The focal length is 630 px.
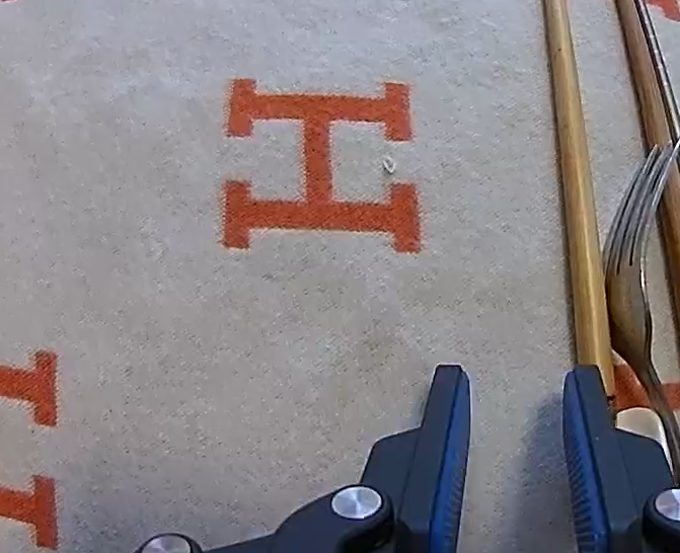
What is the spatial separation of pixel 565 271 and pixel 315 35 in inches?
3.50

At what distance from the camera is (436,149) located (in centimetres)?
14.7

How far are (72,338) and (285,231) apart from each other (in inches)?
2.27

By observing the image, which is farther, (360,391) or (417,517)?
(360,391)

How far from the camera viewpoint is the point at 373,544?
0.080 meters

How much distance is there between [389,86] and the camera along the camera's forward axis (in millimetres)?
152

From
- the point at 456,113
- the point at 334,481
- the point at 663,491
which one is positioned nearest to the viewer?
the point at 663,491

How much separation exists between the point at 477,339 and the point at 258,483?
57 millimetres

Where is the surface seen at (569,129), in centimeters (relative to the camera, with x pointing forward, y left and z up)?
(14.4, -5.6, 3.7)

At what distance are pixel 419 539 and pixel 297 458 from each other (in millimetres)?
55

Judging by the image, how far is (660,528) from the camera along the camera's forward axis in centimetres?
7.1

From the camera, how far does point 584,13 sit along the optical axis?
0.518 feet

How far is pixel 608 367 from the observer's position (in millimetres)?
127

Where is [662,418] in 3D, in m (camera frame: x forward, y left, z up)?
(0.124, -0.070, -0.033)

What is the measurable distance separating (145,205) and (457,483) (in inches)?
3.80

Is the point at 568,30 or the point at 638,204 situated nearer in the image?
the point at 638,204

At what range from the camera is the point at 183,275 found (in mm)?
141

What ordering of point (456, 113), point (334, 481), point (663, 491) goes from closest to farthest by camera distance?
point (663, 491) → point (334, 481) → point (456, 113)

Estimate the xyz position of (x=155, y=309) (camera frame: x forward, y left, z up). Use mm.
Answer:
(139, 43, -8)

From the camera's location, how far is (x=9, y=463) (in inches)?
5.14

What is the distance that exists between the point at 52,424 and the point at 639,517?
12.3cm

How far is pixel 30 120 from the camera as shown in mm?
155

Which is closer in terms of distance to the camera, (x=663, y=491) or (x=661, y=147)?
(x=663, y=491)
